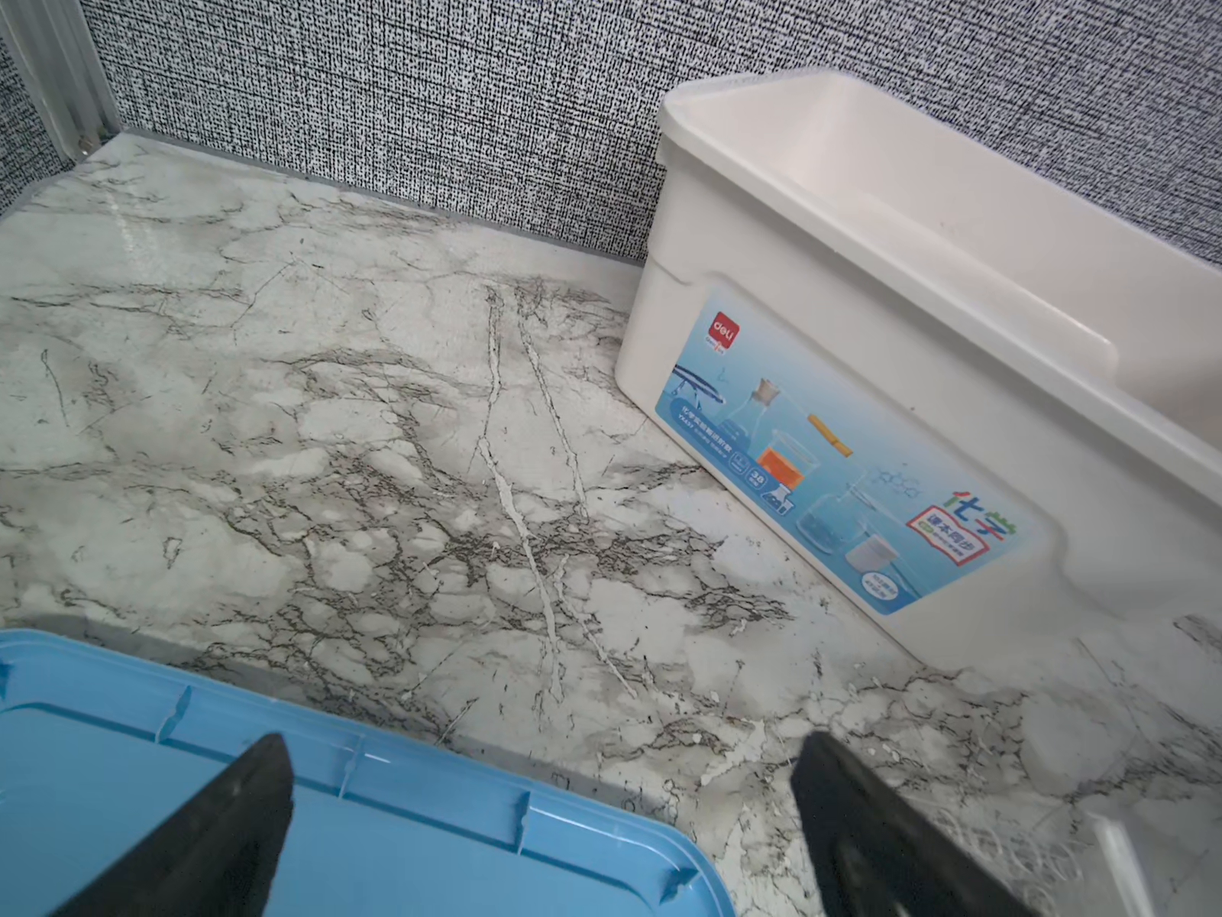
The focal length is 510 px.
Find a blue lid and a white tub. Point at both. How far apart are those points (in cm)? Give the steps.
Blue lid: pixel (33, 746), depth ≈ 19.5 cm
White tub: pixel (995, 348), depth ≈ 19.2 cm
Offset across the image ≈ 39.0 cm
Depth offset = 19.5 − 19.2 = 0.3 cm
Total distance = √(offset across the image² + depth offset²) = √(39.0² + 0.3²) = 39.0 cm
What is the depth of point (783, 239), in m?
0.239
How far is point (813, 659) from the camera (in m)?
0.293
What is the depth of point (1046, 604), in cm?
23.4
